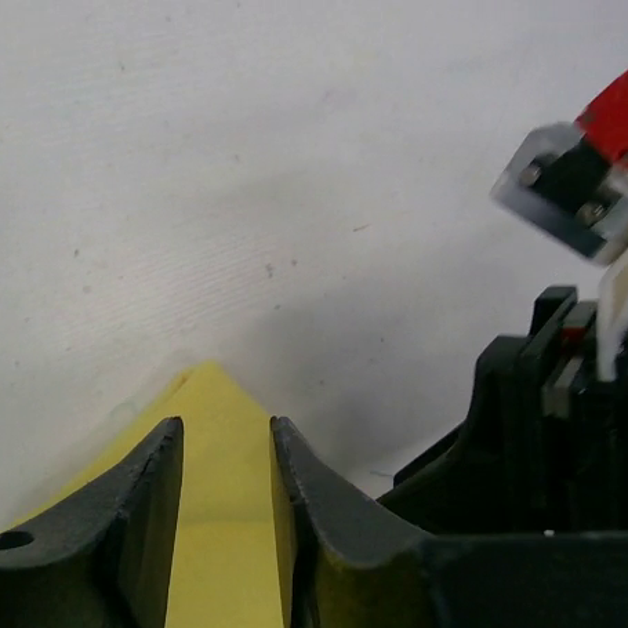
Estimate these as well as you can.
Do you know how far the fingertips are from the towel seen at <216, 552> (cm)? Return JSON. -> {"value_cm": 13}
